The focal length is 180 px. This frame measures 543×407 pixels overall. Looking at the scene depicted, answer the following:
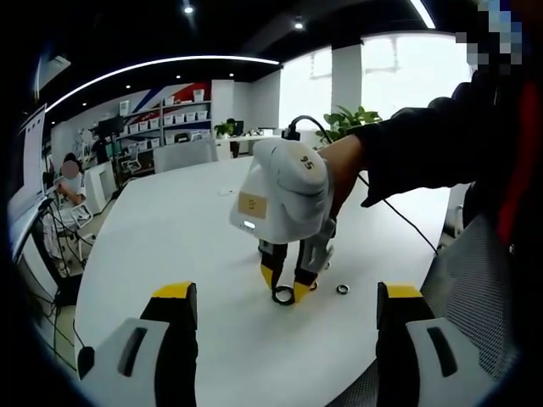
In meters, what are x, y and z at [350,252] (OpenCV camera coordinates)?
(0.130, 0.087, 0.321)

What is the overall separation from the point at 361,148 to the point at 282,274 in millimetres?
215

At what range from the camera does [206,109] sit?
14.874ft

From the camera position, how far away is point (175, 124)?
4.092 meters

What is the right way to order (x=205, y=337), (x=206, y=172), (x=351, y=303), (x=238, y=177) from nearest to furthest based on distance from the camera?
(x=205, y=337) → (x=351, y=303) → (x=238, y=177) → (x=206, y=172)

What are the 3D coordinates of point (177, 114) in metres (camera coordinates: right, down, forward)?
(-3.076, -2.710, 4.027)

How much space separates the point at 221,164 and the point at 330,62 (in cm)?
323.6

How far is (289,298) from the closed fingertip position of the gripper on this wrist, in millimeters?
133

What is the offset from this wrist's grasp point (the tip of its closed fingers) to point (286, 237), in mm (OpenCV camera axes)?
(-2, -38, 5)

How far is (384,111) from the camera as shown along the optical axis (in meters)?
2.059

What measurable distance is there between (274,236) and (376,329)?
0.645 ft

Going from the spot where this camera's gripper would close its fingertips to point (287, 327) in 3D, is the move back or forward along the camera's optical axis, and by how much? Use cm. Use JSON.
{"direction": "forward", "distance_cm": 7.1}

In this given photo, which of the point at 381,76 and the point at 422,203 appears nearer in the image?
the point at 422,203

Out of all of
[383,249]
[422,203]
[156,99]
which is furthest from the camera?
[156,99]

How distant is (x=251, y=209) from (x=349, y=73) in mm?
3276

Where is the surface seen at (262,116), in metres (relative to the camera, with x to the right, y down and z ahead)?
(-0.635, -2.748, 4.917)

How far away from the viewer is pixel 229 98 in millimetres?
4865

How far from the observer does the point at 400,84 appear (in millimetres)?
1677

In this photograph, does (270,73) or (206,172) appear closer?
(206,172)

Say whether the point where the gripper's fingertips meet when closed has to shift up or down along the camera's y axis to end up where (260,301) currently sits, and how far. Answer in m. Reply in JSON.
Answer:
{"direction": "down", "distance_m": 0.073}

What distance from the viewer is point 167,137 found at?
4.104m

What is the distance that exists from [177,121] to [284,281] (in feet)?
18.312

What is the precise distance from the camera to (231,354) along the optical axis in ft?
0.477

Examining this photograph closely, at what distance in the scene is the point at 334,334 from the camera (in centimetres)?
17.4

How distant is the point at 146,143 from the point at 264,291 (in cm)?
541.7

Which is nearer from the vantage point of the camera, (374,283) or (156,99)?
(374,283)

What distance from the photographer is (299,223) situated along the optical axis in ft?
0.402
